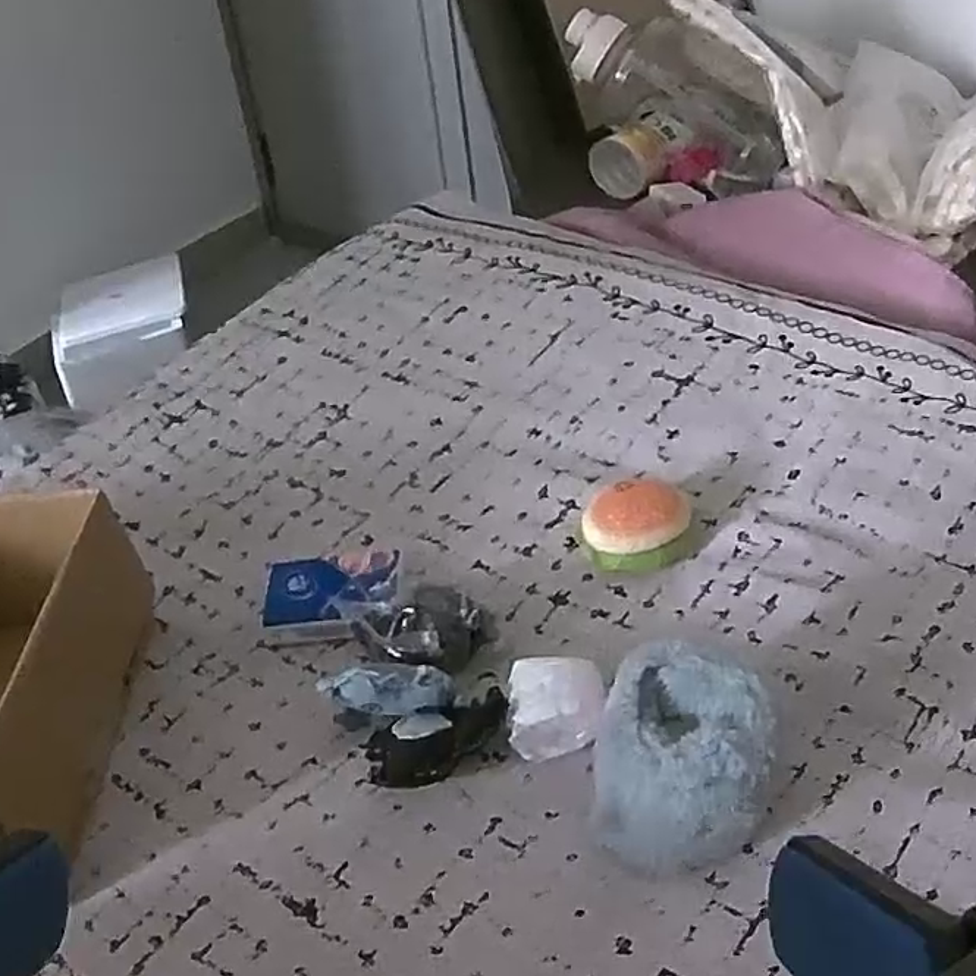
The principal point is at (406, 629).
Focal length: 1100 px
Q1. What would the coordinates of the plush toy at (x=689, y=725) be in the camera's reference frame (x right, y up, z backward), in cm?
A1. (10.7, -5.8, -41.6)

